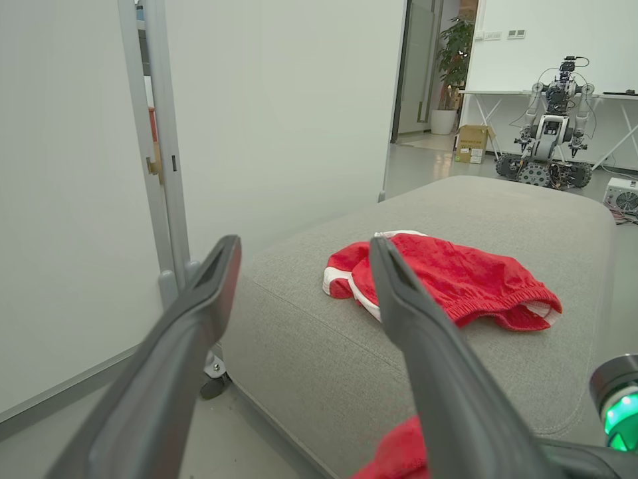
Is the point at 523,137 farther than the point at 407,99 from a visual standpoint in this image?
No

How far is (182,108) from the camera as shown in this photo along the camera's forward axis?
658mm

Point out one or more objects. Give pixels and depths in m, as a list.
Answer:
- crumpled red garment (454, 279): 0.445 m
- seat (303, 244): 0.624 m

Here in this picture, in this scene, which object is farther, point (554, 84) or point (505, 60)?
point (505, 60)

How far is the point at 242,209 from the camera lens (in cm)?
86.0

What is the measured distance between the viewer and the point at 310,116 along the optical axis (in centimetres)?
96.4

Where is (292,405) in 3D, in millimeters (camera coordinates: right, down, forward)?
(-39, 247, 488)

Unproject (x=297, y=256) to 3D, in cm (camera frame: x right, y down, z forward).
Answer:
(-3.8, 3.0, 57.9)

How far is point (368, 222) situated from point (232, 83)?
1.465ft

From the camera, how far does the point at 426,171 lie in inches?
111.15

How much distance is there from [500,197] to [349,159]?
49.8 centimetres

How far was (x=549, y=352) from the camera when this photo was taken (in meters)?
0.393

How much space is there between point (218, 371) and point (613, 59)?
10.982ft

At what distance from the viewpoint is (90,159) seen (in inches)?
21.70

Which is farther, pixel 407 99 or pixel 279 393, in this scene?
pixel 407 99

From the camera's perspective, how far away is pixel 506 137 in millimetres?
3072

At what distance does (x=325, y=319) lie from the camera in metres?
0.458

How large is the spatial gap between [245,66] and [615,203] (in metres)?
2.213
